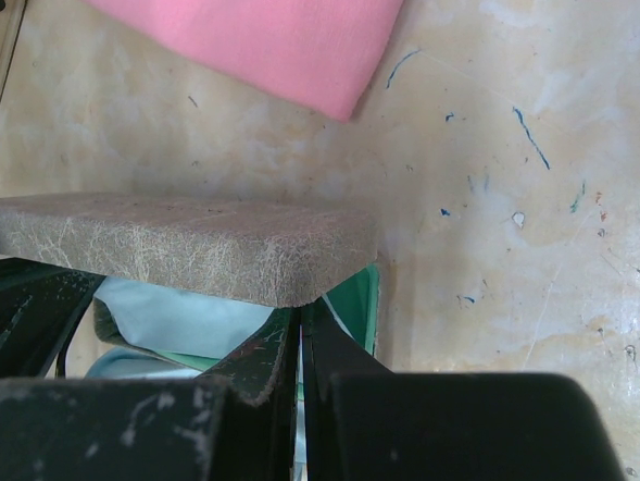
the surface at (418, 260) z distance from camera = 170 millimeters.
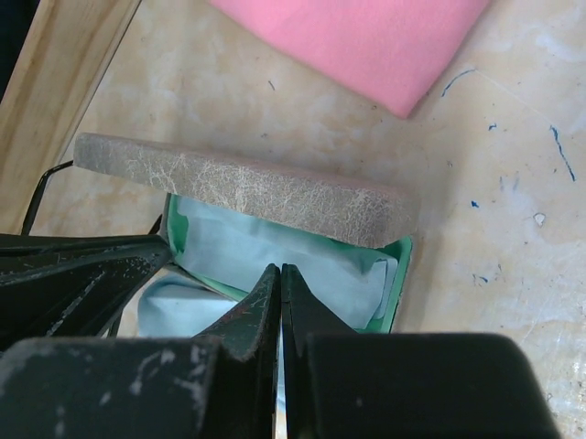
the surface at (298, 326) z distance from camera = 84 millimeters.
